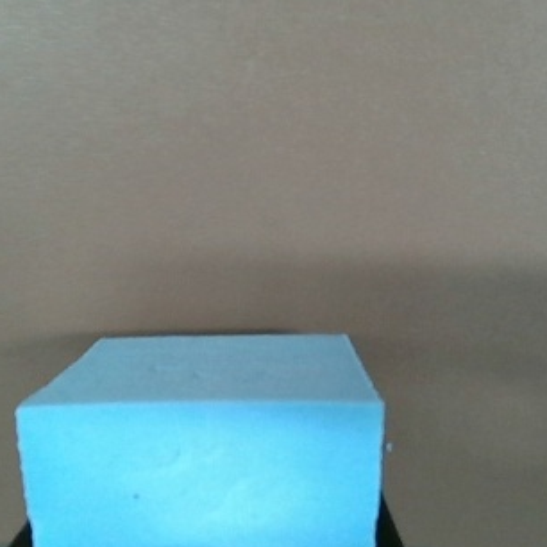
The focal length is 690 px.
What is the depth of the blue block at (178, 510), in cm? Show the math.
True span: about 6.0 cm
Edge pixels: (27, 510), (376, 510)
Span in the image = 376 - 27 = 349 px
Distance = focal length * true span / span in the image = 690 * 6.0 / 349 = 11.9 cm
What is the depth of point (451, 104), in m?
0.176
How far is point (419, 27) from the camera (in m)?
0.173
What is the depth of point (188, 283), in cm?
18.0
